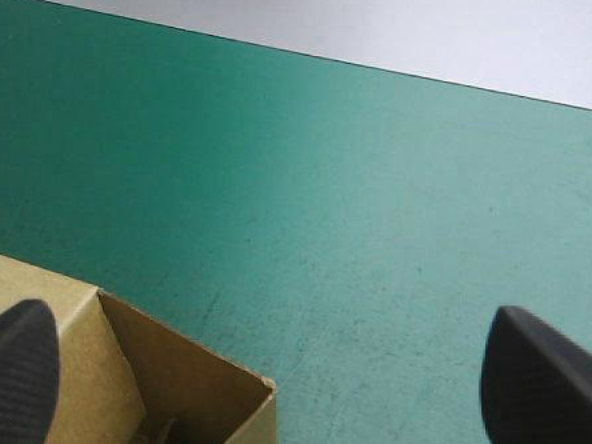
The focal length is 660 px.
Prompt: Would the hand remain short of the box at column 163, row 439 following a 50 cm forward move along its axis?
Response: No

Prompt: For alignment with the box at column 163, row 439, is a left correction of the hand required?
Response: Yes

